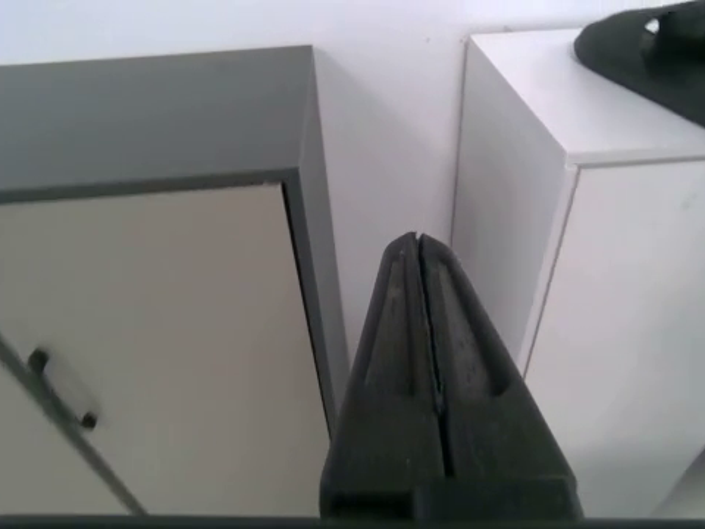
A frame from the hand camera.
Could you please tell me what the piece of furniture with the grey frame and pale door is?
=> A cabinet
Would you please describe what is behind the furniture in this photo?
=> There is a plain white wall behind the furniture.
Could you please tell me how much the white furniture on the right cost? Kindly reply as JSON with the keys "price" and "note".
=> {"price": null, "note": "Sorry, the price can't be told from the photo."}
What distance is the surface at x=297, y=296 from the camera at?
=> 381 mm
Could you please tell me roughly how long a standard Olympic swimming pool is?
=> A standard Olympic swimming pool is 50 metres long.
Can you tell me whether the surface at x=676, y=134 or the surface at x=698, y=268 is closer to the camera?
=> the surface at x=676, y=134
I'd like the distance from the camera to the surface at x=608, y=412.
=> 493 mm
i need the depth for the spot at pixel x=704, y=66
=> 355 mm
